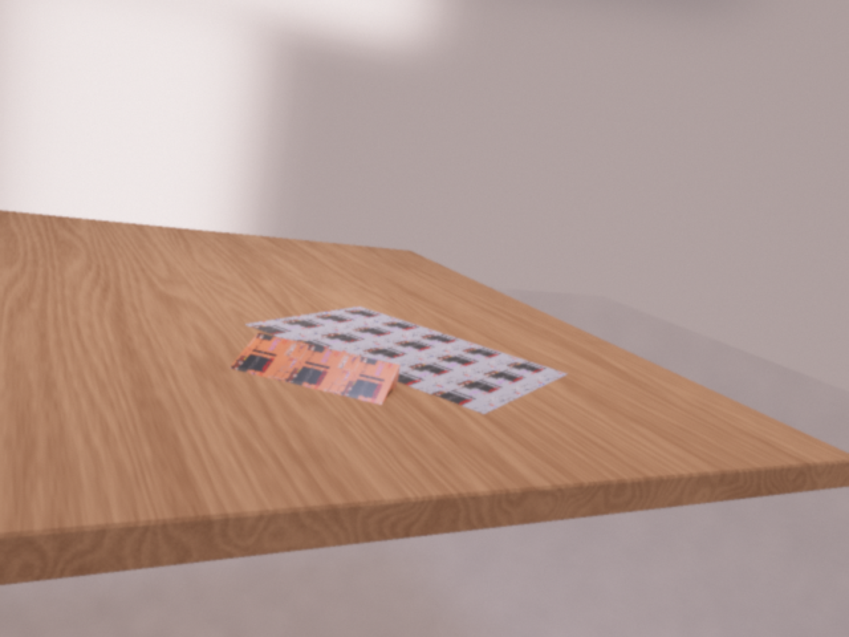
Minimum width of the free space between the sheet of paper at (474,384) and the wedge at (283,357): 1.2 cm
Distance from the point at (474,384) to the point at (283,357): 19.2 cm
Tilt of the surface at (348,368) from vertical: 70 degrees
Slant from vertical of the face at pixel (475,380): 90 degrees
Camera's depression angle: 13 degrees
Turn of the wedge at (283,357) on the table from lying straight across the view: 11 degrees
